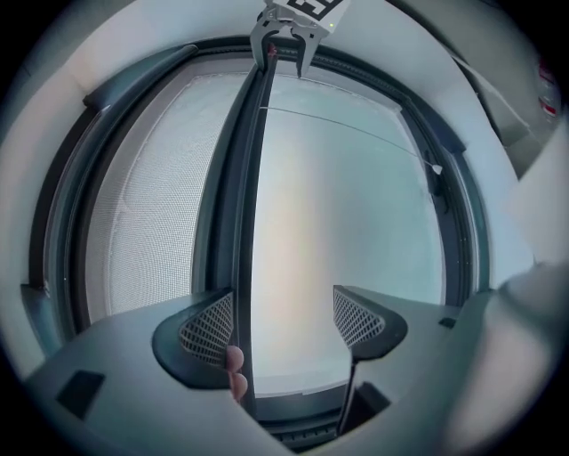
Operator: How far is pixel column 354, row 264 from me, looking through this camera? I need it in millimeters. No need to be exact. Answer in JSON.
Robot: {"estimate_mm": 189}
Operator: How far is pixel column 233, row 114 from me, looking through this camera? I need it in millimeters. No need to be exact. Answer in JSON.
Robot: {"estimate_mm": 116}
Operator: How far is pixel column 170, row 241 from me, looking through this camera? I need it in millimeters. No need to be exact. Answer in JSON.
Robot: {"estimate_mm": 159}
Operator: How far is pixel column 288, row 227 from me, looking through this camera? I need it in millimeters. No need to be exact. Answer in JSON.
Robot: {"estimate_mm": 188}
